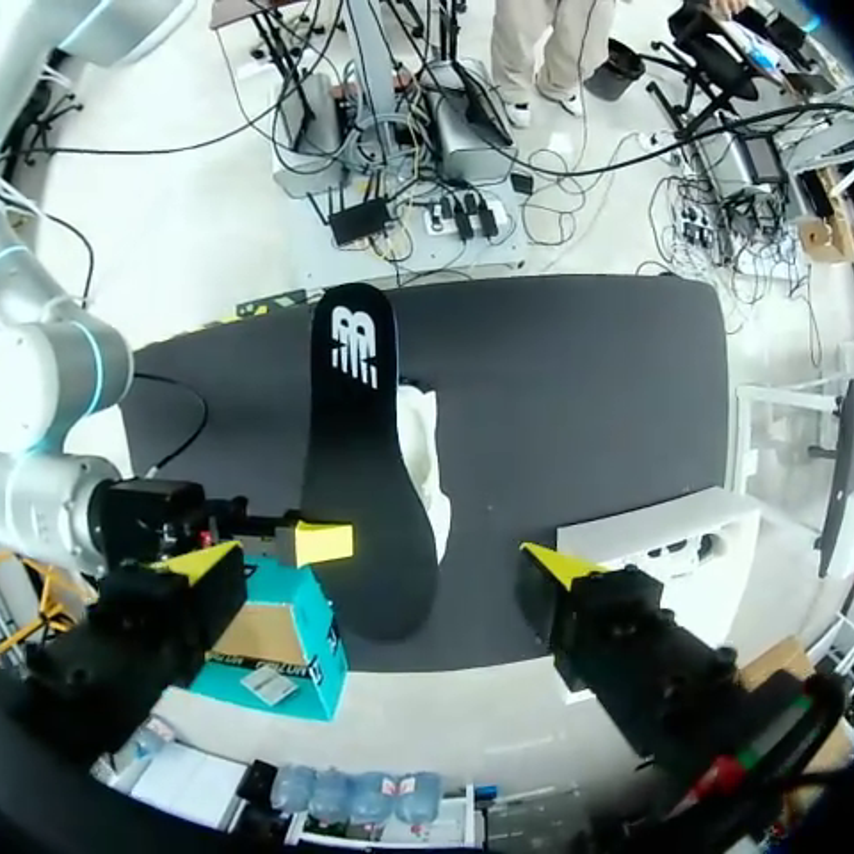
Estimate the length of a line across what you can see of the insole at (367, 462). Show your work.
Real size ≈ 6.9 cm
Opposite edges: (305, 474), (404, 456)
Apparent size = sqrt((404 - 305)^2 + (474 - 456)^2) = 101 px
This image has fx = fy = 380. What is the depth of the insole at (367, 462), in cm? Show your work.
Depth = focal length * real size / apparent size = 380 * 6.9 / 101 = 26.0 cm
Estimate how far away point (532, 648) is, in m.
0.592
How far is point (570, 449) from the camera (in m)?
0.539
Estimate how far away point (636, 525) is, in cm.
47.9
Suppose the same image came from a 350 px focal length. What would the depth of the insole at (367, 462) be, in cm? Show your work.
Depth = focal length * real size / apparent size = 350 * 6.9 / 101 = 23.9 cm
